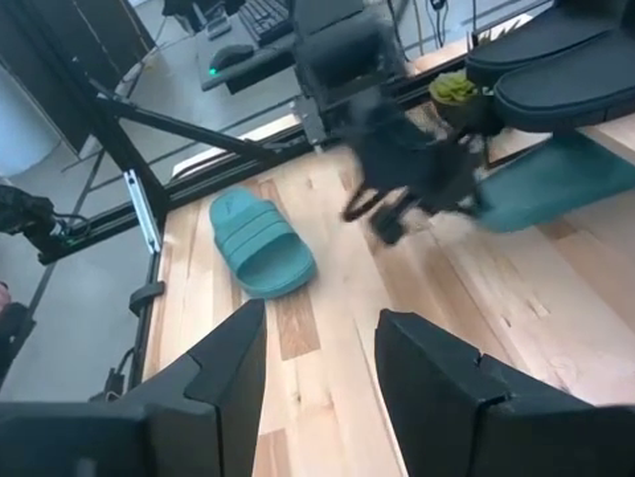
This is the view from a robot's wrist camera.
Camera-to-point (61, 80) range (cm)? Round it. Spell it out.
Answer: sixty-one centimetres
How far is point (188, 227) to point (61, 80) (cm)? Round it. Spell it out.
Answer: thirty centimetres
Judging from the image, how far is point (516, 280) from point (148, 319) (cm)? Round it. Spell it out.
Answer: forty-seven centimetres
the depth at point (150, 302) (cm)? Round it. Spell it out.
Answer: sixty-two centimetres
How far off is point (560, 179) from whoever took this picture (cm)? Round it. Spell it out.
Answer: fifty centimetres
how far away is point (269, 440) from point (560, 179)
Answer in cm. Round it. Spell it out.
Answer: forty-two centimetres
